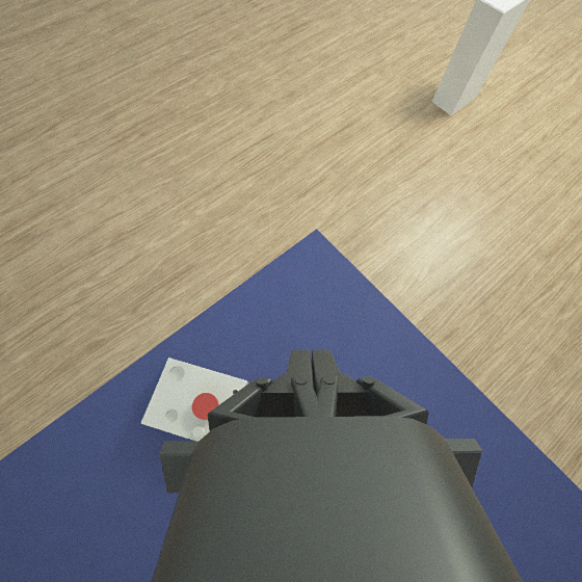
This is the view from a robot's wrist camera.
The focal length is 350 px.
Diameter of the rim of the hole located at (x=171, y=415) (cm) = 2
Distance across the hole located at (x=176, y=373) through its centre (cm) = 2
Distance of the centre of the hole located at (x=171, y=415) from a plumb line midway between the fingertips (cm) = 17
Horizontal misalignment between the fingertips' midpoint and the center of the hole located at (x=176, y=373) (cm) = 18
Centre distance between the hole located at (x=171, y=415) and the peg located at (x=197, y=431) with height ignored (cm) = 5
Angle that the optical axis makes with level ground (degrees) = 67
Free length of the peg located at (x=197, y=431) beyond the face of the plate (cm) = 1
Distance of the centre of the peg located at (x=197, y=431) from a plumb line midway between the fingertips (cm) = 13
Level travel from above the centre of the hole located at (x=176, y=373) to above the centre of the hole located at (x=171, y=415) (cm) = 6
